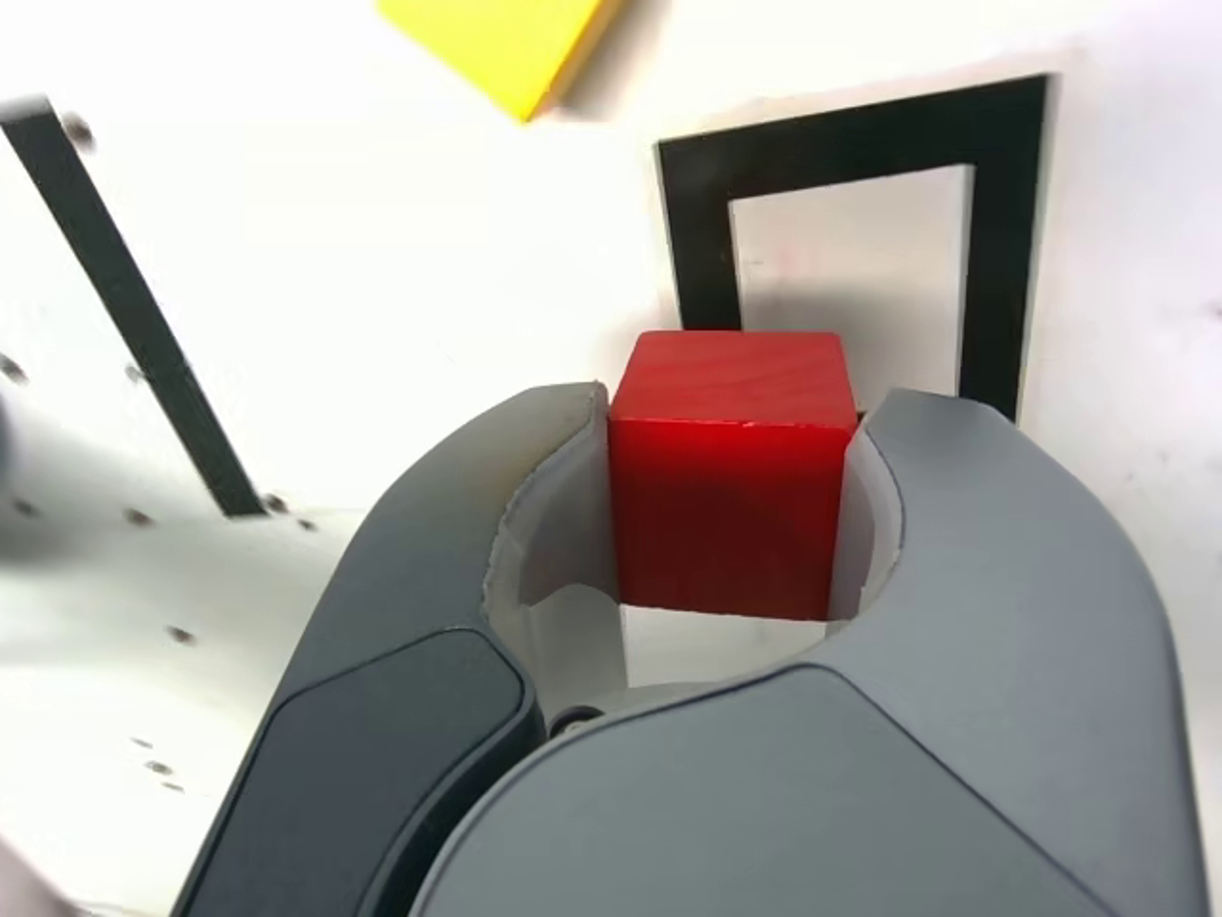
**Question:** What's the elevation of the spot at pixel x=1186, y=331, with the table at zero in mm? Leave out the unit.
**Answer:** 0

